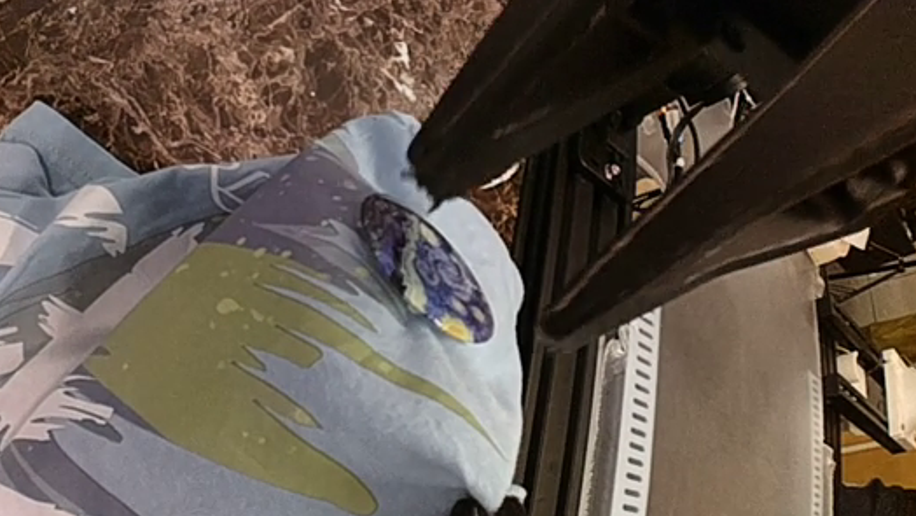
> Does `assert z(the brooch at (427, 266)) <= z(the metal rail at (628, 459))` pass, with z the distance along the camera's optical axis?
Yes
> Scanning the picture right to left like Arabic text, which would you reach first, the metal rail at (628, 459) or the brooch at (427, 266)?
The metal rail
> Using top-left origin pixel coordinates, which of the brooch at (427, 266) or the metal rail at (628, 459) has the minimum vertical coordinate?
The brooch
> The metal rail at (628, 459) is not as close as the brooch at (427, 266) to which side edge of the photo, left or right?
Left
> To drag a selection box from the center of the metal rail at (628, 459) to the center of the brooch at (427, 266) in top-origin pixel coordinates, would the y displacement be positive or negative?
Negative
